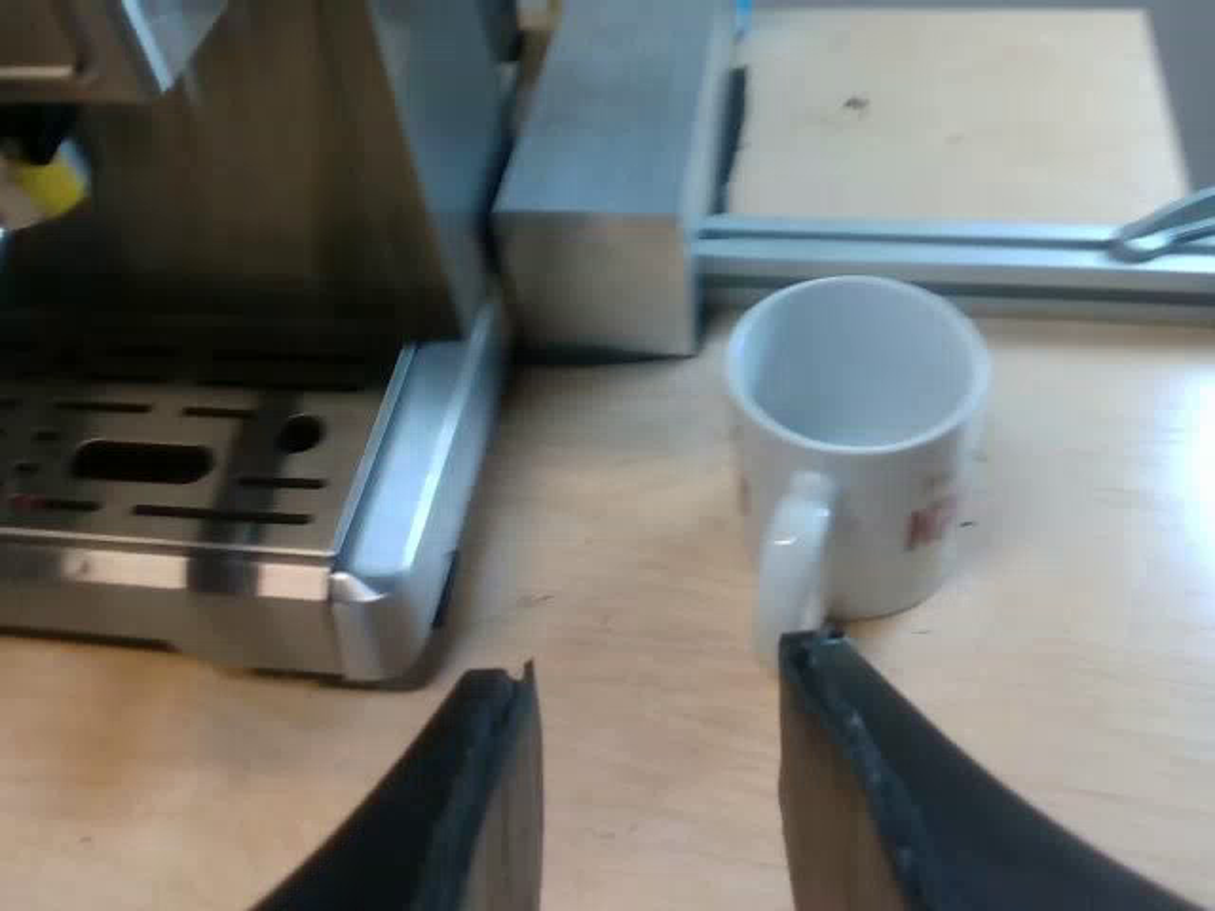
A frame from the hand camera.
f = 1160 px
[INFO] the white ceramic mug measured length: 11.9 centimeters
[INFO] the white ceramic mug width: 7.3 centimeters
